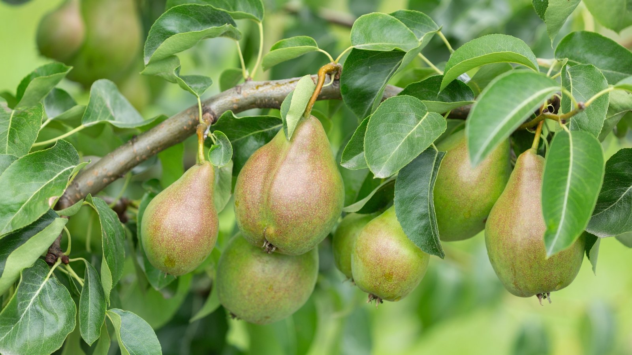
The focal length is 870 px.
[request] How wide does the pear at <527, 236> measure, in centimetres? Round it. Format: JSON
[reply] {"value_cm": 6}
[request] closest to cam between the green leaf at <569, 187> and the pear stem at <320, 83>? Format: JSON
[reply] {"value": "green leaf"}
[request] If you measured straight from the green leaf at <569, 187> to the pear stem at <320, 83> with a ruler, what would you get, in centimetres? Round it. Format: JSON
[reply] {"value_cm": 19}
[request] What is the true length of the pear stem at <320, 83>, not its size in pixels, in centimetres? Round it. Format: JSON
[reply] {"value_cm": 4}
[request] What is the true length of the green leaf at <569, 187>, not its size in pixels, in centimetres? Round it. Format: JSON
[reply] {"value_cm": 7}
